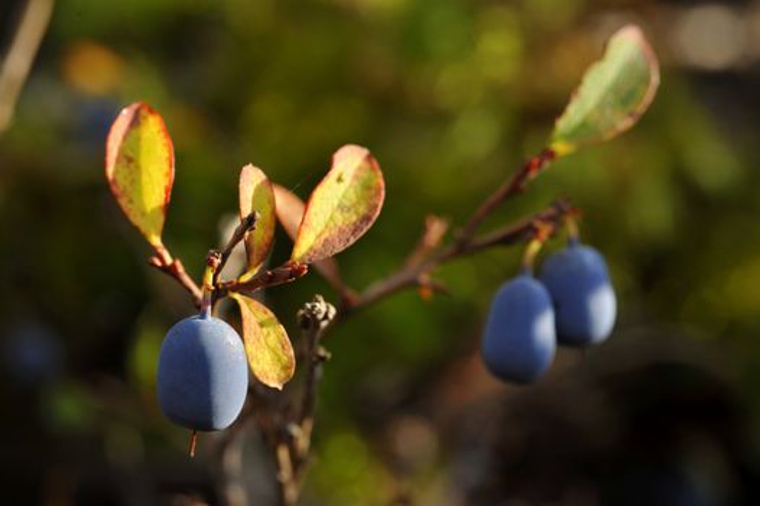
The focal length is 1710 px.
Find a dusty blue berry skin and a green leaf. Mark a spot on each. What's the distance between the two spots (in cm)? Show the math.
Dusty blue berry skin: pixel (203, 373), depth ≈ 16.8 cm
Green leaf: pixel (140, 168), depth ≈ 17.5 cm
Offset across the image ≈ 2.2 cm
Depth offset = 17.5 - 16.8 = 0.7 cm
Distance = sqrt(offset across the image^2 + depth offset^2) = sqrt(2.2^2 + 0.7^2) = 2.3 cm
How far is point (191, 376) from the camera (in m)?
0.17
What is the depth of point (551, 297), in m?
0.21
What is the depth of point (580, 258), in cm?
20.6
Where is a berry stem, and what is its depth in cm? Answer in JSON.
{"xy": [210, 282], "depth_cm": 17.2}
